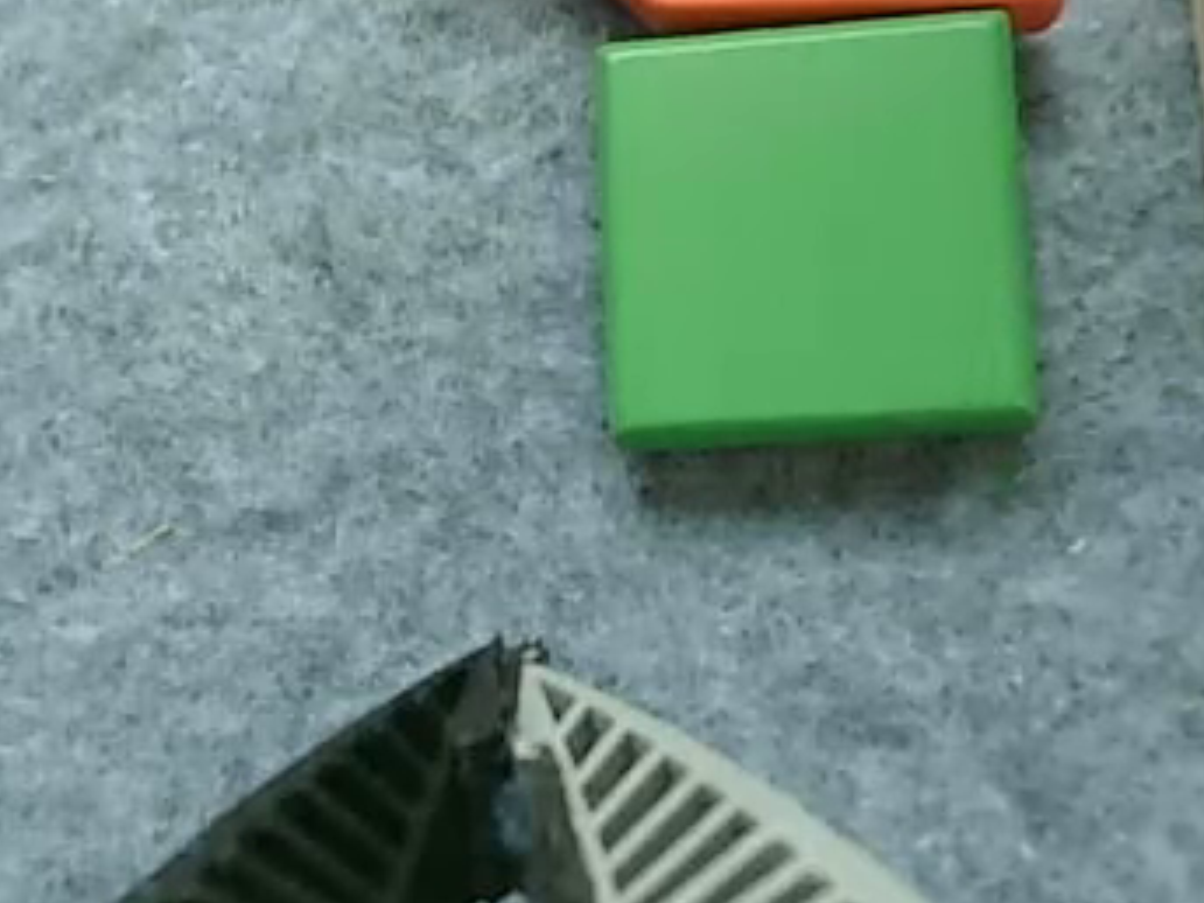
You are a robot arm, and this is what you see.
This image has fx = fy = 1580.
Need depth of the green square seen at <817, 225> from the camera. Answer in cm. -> 13.0 centimetres.
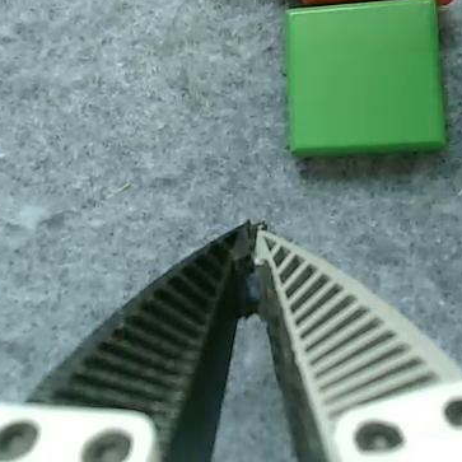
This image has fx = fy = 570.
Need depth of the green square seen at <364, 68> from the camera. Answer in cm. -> 13.0 centimetres.
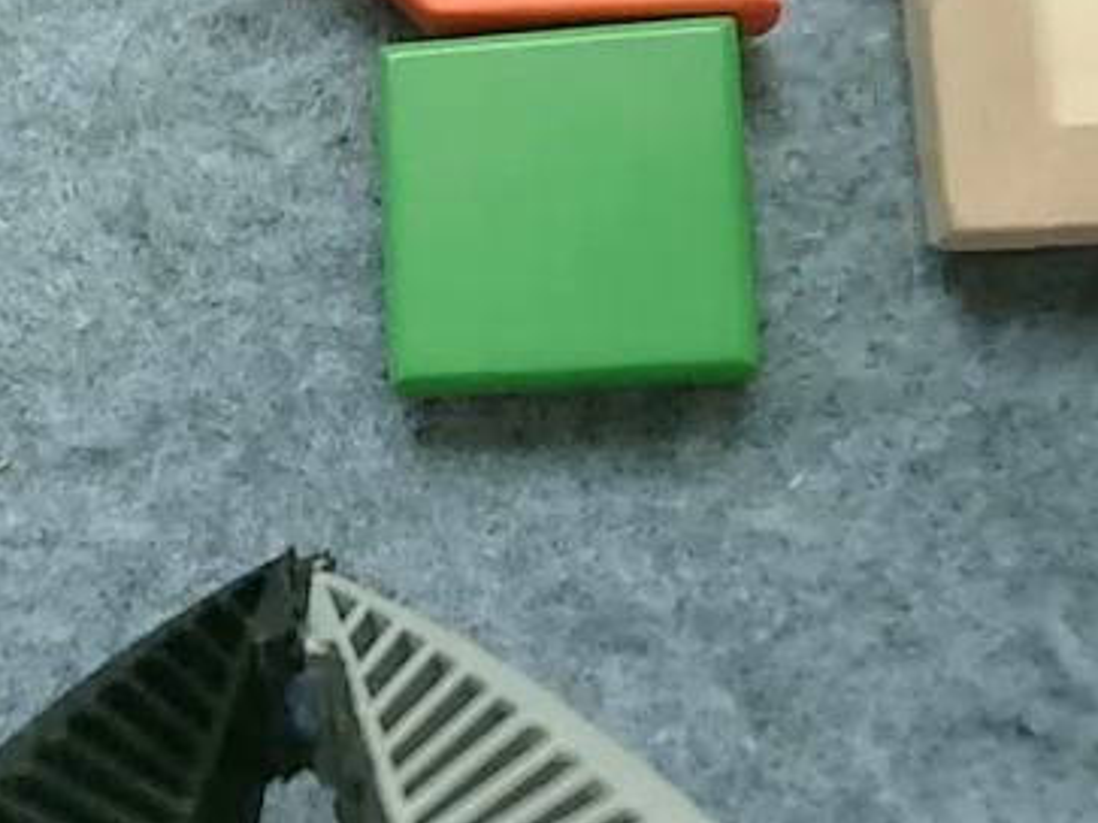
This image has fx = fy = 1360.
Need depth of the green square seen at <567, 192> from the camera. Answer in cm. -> 13.0 centimetres.
